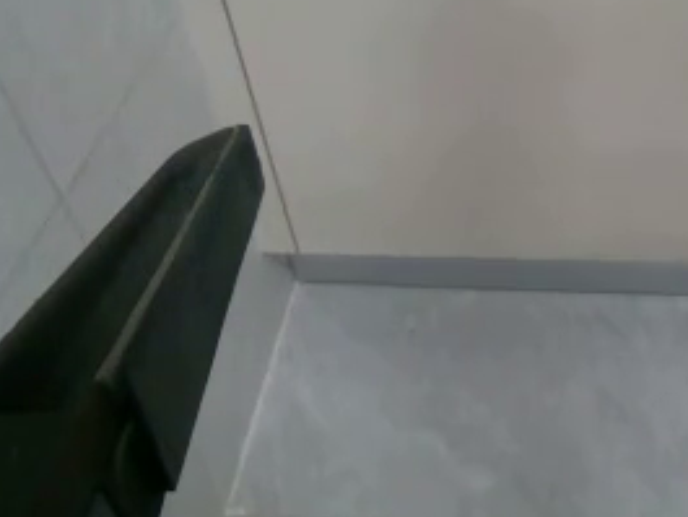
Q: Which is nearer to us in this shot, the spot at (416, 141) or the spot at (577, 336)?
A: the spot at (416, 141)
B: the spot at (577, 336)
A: A: the spot at (416, 141)
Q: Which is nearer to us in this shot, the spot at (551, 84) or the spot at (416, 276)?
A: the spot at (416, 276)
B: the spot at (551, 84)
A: B: the spot at (551, 84)
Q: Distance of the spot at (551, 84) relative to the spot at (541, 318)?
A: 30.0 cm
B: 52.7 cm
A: A: 30.0 cm
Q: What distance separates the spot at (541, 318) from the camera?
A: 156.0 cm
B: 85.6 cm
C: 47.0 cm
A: B: 85.6 cm
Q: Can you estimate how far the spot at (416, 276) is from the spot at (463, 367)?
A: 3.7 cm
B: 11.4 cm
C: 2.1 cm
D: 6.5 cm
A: B: 11.4 cm
